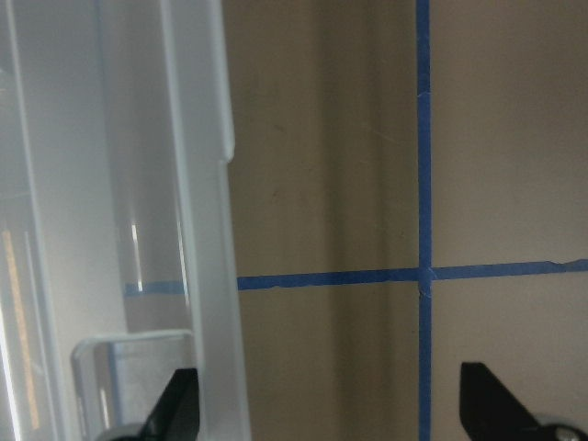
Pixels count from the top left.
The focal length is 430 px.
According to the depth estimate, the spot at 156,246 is 0.31 meters from the camera.
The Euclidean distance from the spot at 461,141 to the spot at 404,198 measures 0.06 meters.
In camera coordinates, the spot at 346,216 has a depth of 0.32 meters.
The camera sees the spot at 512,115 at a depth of 0.32 meters.
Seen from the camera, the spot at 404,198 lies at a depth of 0.32 meters.
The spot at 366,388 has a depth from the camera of 0.34 meters.
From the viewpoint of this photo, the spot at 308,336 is 0.33 meters away.
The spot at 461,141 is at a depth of 0.32 meters.
